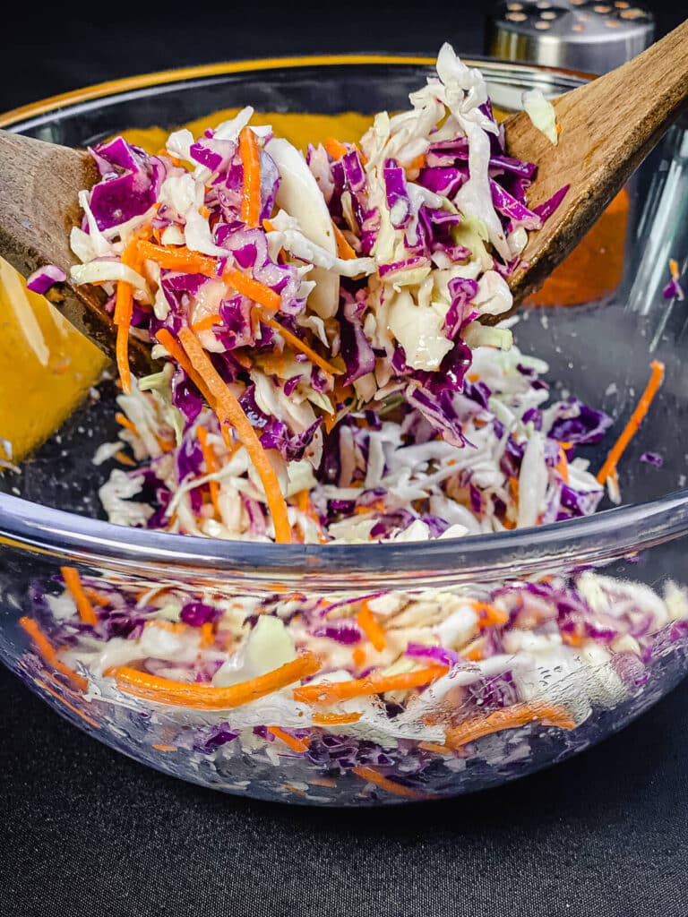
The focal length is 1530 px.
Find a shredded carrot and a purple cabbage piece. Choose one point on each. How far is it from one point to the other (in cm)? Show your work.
Shredded carrot: at (241, 428), depth ≈ 40.3 cm
Purple cabbage piece: at (354, 339), depth ≈ 42.1 cm
Gap in the image plane ≈ 3.9 cm
Depth gap = 42.1 - 40.3 = 1.8 cm
Distance = √(gap in the image plane² + depth gap²) = √(3.9² + 1.8²) = 4.3 cm
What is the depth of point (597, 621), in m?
0.358
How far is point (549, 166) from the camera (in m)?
0.444
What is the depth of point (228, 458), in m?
0.484
